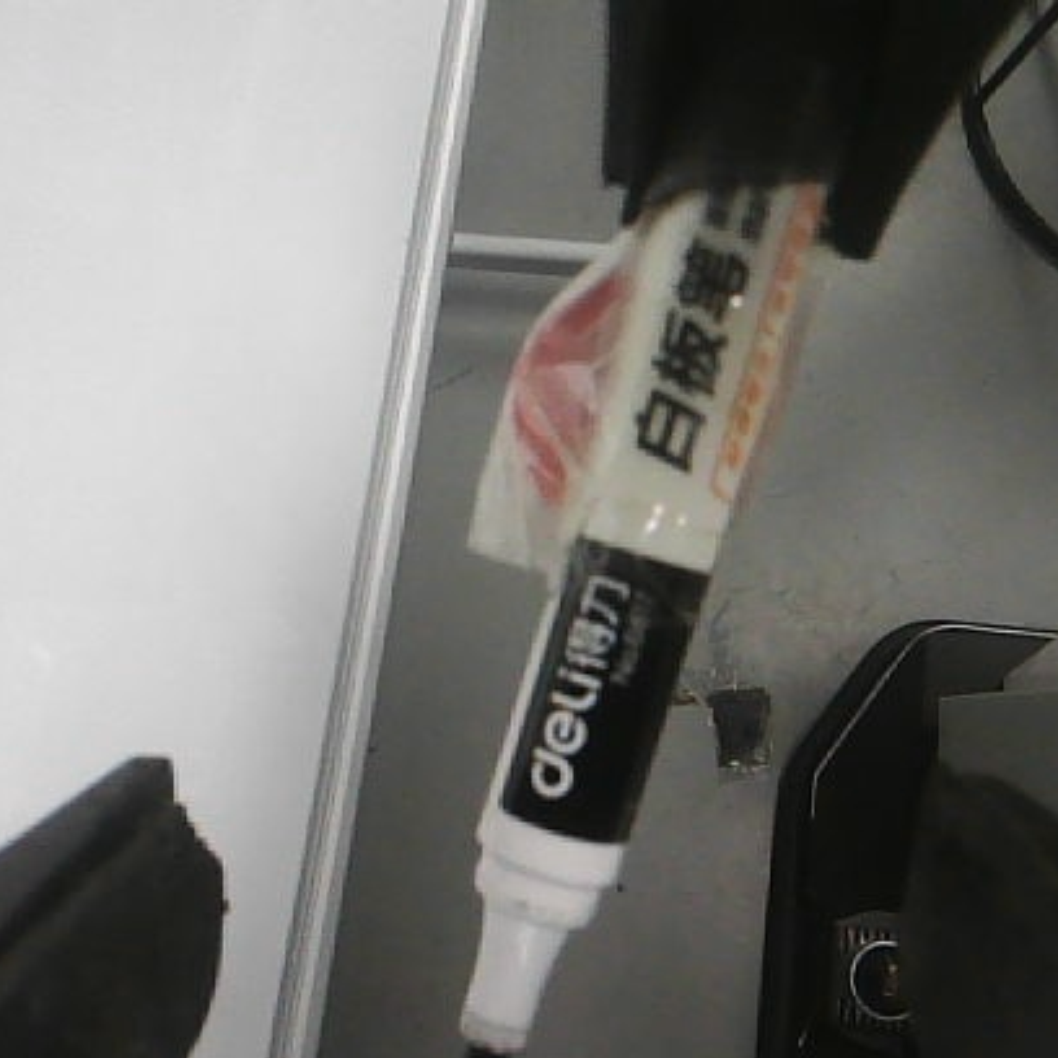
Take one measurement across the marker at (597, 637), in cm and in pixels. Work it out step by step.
Real size ≈ 1.4 cm
Edge pixels: (541, 622), (684, 660)
Apparent size = √((684 - 541)² + (660 - 622)²) = 148 px
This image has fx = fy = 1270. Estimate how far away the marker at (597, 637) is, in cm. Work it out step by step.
Distance from the camera = focal length × real size / apparent size = 1270 × 1.4 / 148 = 12.0 cm
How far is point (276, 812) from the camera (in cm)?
37.5
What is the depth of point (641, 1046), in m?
1.02
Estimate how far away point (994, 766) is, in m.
0.80
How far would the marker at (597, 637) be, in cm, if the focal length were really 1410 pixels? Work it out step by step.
Distance from the camera = focal length × real size / apparent size = 1410 × 1.4 / 148 = 13.3 cm
